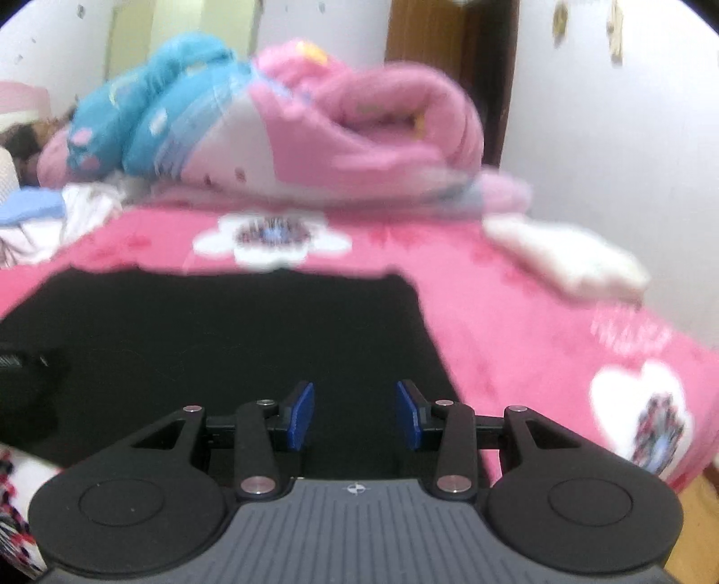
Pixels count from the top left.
Find the distance between the spot at pixel (333,277) and the camera. Roughly is fine. Answer in a sentence.
Answer:
Along the camera's viewing axis, the spot at pixel (333,277) is 36 cm out.
Which is more close to camera, the spot at pixel (535,108) or the spot at pixel (264,285)? Answer in a sentence.
Answer:
The nearer to the camera, of the spot at pixel (535,108) and the spot at pixel (264,285), is the spot at pixel (264,285).
Find the distance between the spot at pixel (125,109) and the camera. Roughly is fine. Answer in a sentence.
Answer:
The spot at pixel (125,109) sits 53 cm from the camera.
How far into the scene is the spot at pixel (234,115), counting from the camera? Roughly is fine. Answer in a sentence.
Answer:
The spot at pixel (234,115) sits 46 cm from the camera.
